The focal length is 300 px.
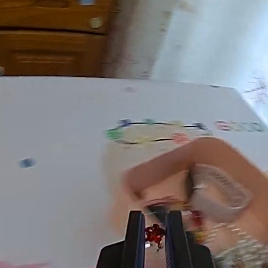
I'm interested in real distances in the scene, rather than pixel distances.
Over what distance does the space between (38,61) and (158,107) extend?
531 millimetres

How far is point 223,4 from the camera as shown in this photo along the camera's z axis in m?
0.44

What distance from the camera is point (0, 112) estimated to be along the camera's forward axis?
29.8 centimetres

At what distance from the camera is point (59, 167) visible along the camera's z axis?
0.868 feet

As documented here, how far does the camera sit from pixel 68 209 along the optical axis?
233 millimetres

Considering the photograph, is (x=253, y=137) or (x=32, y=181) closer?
(x=32, y=181)

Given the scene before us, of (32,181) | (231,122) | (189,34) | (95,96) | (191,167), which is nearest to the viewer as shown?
(32,181)

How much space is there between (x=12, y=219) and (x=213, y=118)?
0.28m

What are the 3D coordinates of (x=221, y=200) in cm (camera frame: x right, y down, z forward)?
(8.5, 6.4, 27.7)

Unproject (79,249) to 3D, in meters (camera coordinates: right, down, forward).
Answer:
(-0.041, 0.085, 0.209)

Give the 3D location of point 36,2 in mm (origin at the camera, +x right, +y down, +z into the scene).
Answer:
(-245, -327, 669)

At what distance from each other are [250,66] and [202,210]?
0.992 ft

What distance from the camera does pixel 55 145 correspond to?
28.2 cm

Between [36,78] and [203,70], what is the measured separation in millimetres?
297

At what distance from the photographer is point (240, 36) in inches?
18.38

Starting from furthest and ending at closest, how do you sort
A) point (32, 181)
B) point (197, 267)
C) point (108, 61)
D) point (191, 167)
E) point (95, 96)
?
point (108, 61), point (95, 96), point (191, 167), point (32, 181), point (197, 267)

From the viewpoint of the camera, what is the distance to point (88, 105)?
0.34 meters

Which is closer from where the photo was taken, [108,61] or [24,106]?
[24,106]

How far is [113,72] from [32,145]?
1.853 ft

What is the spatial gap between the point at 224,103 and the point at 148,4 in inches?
12.36

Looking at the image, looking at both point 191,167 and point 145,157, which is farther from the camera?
point 145,157

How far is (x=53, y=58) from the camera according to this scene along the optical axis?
2.606 feet

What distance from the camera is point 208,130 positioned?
1.204ft
